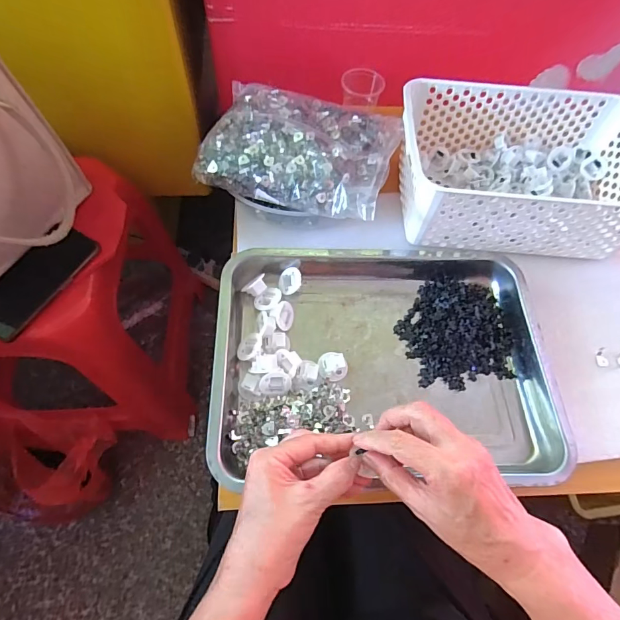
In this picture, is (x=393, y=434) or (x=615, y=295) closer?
(x=393, y=434)

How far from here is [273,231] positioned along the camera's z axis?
559mm

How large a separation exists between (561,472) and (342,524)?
23.1cm

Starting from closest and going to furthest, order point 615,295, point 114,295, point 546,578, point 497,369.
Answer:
point 546,578 < point 497,369 < point 615,295 < point 114,295

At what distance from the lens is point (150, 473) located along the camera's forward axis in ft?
3.08

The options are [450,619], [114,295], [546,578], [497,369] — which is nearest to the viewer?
[546,578]

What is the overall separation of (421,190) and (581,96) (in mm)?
306

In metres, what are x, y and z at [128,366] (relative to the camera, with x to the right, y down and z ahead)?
(-0.317, 0.099, 0.700)

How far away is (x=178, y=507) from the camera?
916 millimetres

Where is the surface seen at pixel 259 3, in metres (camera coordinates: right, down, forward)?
(-0.072, -0.439, 0.573)

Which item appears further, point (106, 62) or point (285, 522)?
point (106, 62)

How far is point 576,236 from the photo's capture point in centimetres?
50.8

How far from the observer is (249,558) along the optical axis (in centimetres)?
27.7

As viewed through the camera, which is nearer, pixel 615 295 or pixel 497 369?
pixel 497 369

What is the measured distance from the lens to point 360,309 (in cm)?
50.4

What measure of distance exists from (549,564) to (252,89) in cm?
62.5

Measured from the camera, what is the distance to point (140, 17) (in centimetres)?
72.4

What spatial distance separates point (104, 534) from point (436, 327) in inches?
34.55

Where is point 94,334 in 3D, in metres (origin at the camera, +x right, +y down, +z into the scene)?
(-0.328, 0.038, 0.609)

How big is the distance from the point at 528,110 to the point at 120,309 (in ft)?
3.32

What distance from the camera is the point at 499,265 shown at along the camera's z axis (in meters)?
0.50

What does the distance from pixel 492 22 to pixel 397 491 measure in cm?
67.6

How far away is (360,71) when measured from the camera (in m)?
0.63
